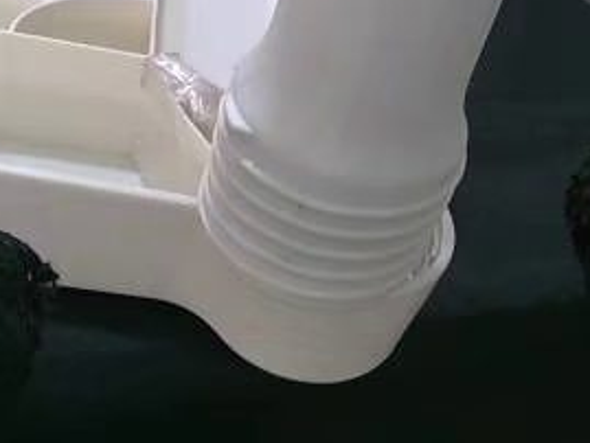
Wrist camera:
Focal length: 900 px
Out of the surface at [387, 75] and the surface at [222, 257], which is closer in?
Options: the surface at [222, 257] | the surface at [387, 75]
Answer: the surface at [387, 75]
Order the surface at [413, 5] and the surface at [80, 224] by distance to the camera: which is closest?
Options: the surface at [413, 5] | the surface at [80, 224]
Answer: the surface at [413, 5]
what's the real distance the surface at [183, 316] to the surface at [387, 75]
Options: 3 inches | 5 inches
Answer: 3 inches
